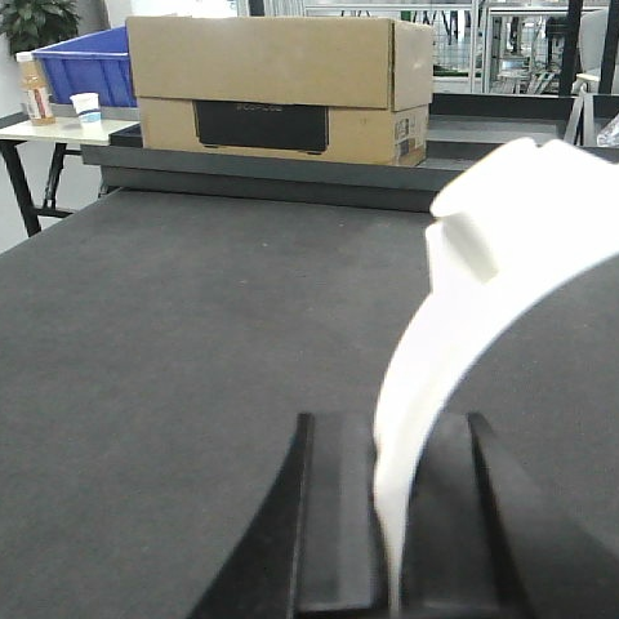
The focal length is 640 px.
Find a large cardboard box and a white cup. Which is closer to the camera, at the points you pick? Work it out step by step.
Large cardboard box: at (332, 89), depth ≈ 102.4 cm
White cup: at (85, 102), depth ≈ 168.6 cm
Compare the depths: 102.4 < 168.6
Answer: large cardboard box
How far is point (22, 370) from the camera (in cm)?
68.9
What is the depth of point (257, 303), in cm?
80.6
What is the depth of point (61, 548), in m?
0.47
